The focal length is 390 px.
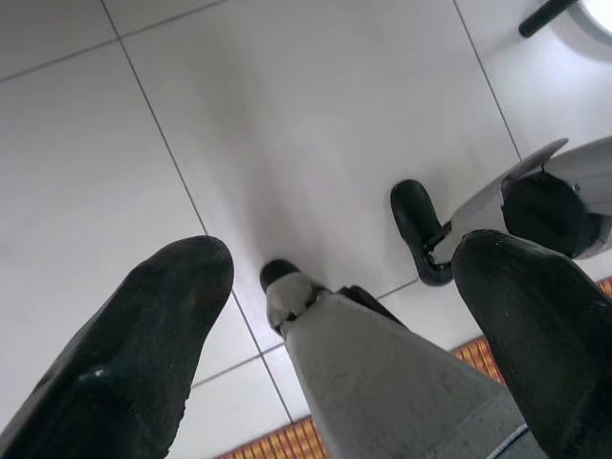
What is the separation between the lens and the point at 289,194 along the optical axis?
2.121 feet

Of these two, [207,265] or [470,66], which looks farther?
[470,66]

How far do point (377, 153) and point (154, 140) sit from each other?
367 millimetres

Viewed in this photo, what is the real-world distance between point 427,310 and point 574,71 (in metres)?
0.510

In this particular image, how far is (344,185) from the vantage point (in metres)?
0.659

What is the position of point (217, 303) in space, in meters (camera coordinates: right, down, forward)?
(-0.022, 0.019, 0.095)

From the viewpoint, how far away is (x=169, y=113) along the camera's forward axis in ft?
2.043

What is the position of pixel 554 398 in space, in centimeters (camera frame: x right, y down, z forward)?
(4.2, 3.0, 6.7)

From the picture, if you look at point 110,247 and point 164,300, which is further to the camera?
point 110,247

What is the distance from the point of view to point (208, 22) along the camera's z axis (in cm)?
63.5

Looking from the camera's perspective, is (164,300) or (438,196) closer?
(164,300)

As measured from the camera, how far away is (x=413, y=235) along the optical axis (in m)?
0.647

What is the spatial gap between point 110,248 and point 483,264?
633mm

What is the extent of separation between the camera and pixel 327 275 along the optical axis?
0.652 meters

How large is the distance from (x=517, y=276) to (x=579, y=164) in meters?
0.310

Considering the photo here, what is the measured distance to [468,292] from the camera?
0.098 meters

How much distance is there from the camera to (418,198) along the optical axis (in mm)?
644

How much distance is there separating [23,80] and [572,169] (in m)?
0.742

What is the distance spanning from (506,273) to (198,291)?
0.064 meters

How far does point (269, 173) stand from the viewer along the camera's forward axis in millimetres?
642

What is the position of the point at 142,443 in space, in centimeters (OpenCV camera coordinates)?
(-2.7, 3.5, 6.3)
